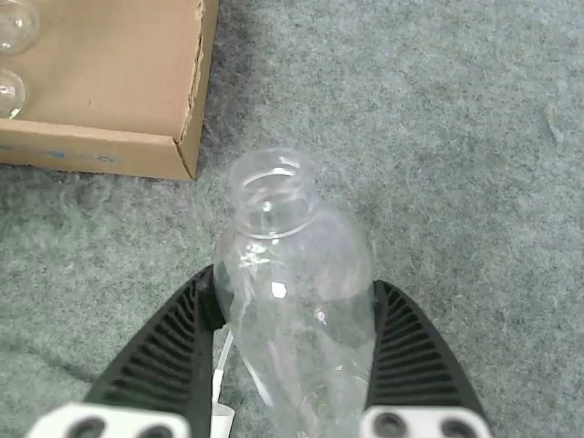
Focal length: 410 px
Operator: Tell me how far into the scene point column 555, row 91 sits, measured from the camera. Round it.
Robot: Somewhere near 27 cm.
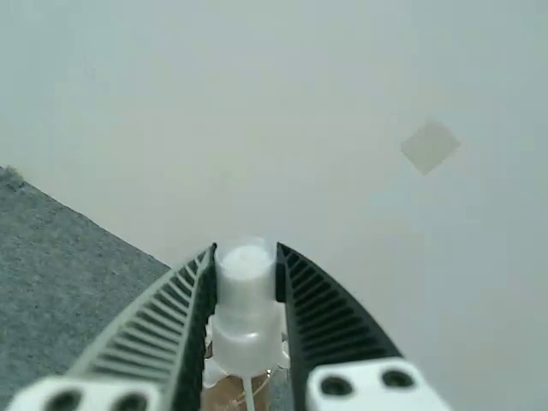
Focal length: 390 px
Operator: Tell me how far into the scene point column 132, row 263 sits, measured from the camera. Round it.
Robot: Somewhere near 50 cm.
